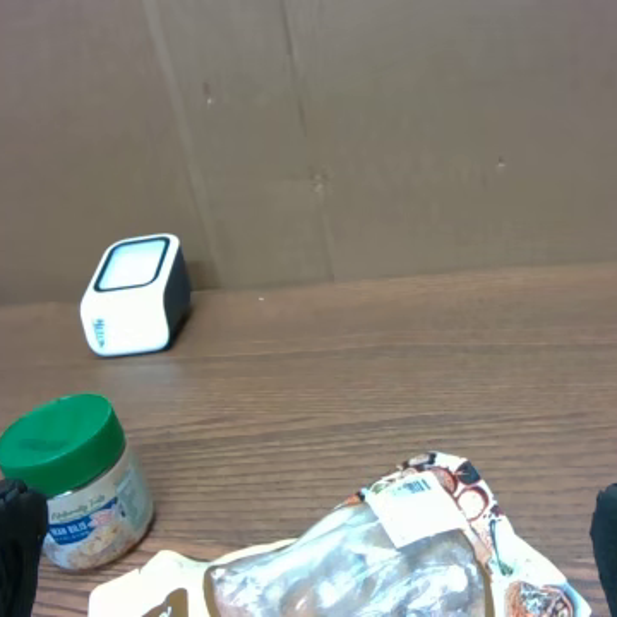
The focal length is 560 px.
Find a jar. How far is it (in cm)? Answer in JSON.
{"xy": [62, 451], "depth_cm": 29.6}
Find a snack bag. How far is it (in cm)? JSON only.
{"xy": [415, 551], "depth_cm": 26.2}
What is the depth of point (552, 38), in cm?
50.2
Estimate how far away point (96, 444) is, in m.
0.30
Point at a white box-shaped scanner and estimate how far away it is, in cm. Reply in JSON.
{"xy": [134, 309], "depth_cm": 54.9}
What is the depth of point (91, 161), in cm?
66.4
